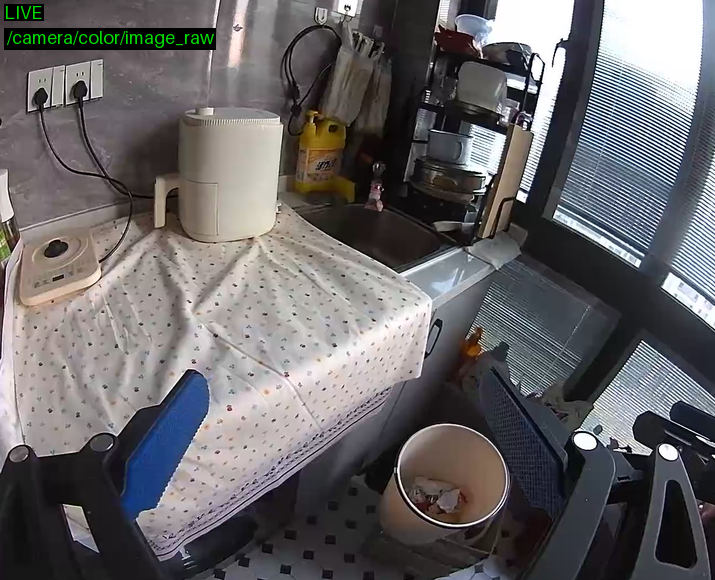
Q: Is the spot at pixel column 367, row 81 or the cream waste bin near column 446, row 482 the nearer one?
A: the cream waste bin near column 446, row 482
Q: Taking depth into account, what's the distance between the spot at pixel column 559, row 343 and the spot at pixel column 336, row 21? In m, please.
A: 1.215m
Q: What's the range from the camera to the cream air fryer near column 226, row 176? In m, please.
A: 0.577m
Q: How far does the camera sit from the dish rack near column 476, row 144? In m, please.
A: 0.966m
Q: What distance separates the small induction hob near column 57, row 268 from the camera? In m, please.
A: 0.439m
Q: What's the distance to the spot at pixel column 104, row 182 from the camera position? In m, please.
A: 0.585m
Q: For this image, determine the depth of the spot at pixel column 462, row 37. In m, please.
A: 0.698m
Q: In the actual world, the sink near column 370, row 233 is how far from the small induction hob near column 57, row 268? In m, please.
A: 0.824m
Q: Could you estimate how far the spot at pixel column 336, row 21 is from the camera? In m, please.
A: 0.757m
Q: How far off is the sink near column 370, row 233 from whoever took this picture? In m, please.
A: 1.006m
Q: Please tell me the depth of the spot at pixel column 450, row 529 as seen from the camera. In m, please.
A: 0.487m
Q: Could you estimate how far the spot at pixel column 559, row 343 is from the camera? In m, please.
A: 0.985m
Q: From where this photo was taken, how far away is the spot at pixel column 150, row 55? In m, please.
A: 0.502m
